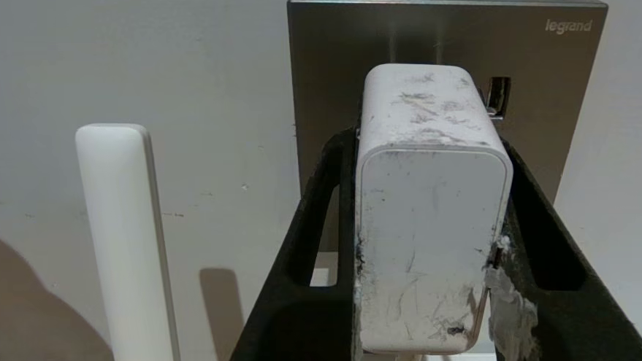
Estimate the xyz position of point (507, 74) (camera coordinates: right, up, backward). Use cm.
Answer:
(5.5, 3.2, -13.4)

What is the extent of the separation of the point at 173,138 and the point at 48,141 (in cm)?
4.1

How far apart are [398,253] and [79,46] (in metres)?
0.117

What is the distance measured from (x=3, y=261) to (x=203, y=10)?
129mm

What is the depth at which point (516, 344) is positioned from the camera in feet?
0.265

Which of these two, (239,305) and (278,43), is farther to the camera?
(239,305)

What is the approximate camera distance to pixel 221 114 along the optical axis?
158 millimetres

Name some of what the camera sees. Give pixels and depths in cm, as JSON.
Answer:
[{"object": "grey wall socket", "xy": [447, 35], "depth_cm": 12.9}, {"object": "white adapter", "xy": [429, 218], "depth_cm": 9.3}]

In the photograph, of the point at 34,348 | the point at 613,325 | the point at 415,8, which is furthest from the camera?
the point at 34,348

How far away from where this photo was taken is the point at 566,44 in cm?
12.8

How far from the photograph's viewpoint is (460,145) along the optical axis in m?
0.087

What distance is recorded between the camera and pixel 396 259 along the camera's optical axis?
9.9 cm

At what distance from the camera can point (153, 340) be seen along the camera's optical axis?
0.384 feet

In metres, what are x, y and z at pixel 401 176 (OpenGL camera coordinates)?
(0.015, 0.001, -0.090)

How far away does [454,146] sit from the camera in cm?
8.7

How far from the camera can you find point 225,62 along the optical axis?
0.489 ft

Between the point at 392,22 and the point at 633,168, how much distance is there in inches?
4.17

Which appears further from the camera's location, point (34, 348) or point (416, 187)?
point (34, 348)
